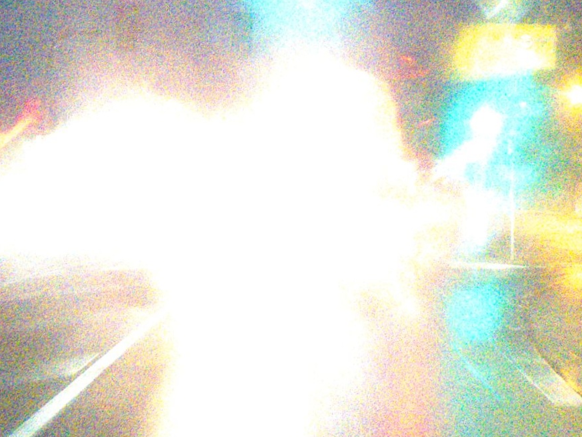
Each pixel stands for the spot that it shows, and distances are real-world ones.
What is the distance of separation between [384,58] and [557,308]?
11155mm

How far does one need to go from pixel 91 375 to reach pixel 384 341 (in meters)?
3.07

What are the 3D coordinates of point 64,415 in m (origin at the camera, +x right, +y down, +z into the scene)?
(-1.44, 1.20, 7.04)

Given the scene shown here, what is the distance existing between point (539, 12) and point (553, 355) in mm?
14472

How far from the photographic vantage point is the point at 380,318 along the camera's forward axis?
12.4 m

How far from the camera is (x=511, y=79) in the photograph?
22.7 metres

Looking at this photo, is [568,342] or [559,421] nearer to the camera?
[559,421]

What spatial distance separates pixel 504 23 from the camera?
22.5 metres

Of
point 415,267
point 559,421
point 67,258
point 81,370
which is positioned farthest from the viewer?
point 67,258

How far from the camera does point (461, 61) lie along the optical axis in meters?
22.7

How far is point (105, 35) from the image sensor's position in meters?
33.9

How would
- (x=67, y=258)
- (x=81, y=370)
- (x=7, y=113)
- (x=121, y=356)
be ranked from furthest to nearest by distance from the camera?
(x=7, y=113) → (x=67, y=258) → (x=121, y=356) → (x=81, y=370)

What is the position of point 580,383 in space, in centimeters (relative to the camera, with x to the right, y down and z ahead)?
(221, 120, 816)

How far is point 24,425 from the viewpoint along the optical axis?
667 cm

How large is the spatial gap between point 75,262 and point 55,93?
663 inches

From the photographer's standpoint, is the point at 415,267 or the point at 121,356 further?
the point at 415,267

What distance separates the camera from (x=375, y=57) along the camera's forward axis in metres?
23.1

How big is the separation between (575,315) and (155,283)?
6.13 metres

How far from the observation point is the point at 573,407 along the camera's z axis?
731 cm

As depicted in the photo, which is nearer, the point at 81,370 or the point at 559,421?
the point at 559,421

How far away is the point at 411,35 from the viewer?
899 inches

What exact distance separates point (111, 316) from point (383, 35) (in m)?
13.0

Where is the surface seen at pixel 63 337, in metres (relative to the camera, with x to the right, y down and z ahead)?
(-2.11, 1.04, 10.16)
